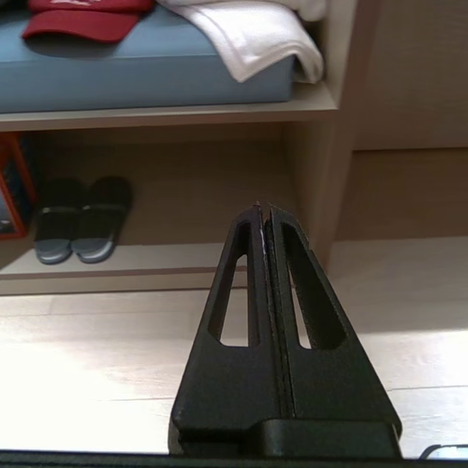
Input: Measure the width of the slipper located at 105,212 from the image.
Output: 3.9 inches
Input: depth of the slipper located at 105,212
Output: 39.0 inches
